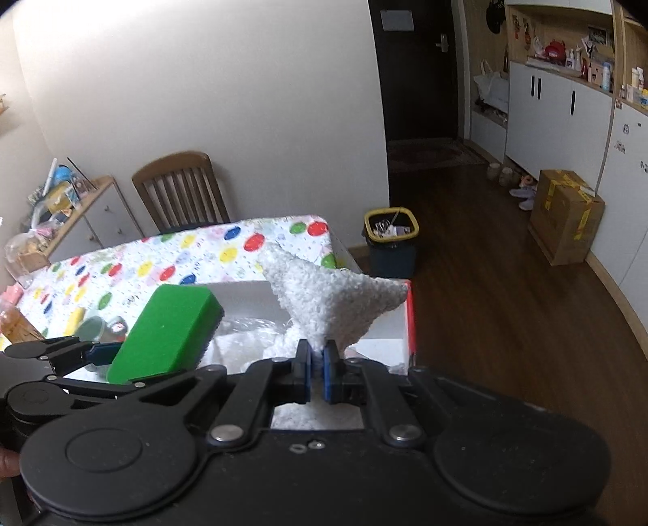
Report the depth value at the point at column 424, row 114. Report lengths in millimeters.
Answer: 2354 millimeters or so.
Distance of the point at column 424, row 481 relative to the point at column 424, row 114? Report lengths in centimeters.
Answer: 292.3 centimeters
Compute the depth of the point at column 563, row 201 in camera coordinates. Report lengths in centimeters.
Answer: About 105.6 centimeters.
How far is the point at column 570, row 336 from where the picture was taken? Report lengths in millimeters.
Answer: Roughly 956 millimeters.
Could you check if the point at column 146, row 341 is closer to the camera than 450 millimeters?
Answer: Yes.
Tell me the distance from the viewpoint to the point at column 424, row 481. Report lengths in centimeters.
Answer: That's 4.5 centimeters.
